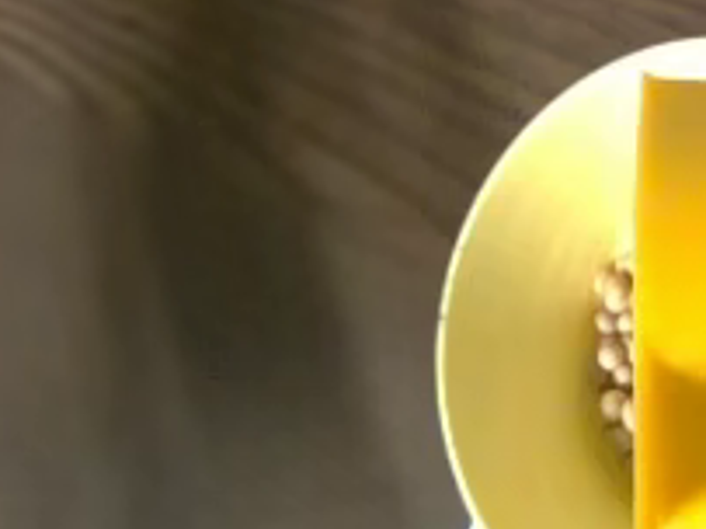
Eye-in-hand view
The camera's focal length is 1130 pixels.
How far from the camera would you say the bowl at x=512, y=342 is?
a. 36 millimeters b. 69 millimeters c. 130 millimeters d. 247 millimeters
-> d
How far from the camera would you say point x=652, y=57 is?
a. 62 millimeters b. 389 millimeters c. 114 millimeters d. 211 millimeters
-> d
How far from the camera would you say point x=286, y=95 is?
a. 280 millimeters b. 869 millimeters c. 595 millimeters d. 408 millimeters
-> d
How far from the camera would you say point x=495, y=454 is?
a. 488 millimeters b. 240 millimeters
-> b
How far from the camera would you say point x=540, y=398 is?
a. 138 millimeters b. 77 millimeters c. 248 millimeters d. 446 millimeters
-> c
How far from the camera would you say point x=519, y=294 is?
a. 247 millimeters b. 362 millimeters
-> a
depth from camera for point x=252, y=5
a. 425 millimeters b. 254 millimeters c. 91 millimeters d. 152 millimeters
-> a
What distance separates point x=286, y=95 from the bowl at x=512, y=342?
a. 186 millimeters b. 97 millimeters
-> a
